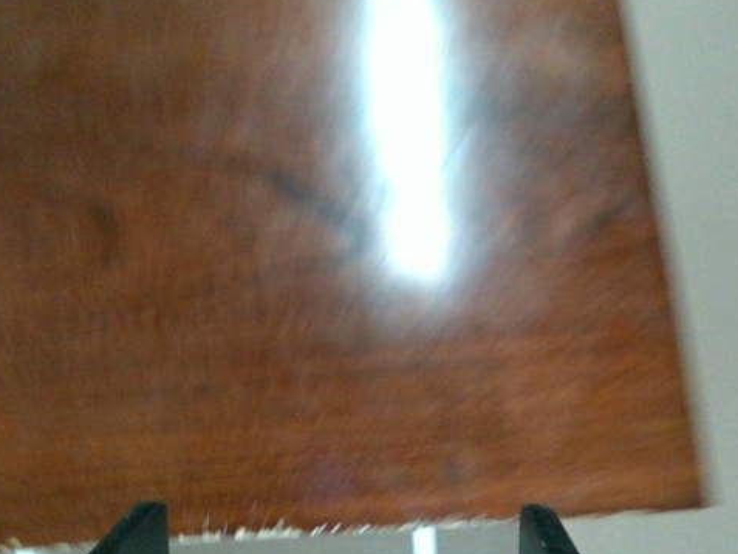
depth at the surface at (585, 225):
22.2 centimetres
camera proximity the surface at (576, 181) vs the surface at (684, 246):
the surface at (576, 181)
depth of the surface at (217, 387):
20.1 centimetres
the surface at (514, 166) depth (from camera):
22.8 centimetres
